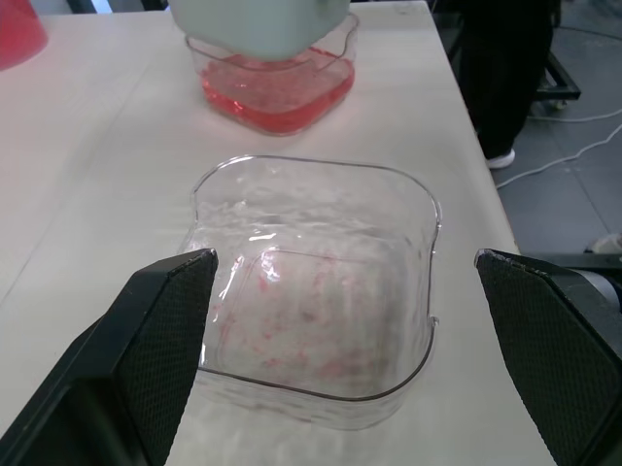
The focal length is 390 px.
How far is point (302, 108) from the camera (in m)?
0.39
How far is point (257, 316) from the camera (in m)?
0.27
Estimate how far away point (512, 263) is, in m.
0.09
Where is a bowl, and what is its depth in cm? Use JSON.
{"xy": [277, 97], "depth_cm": 36.5}
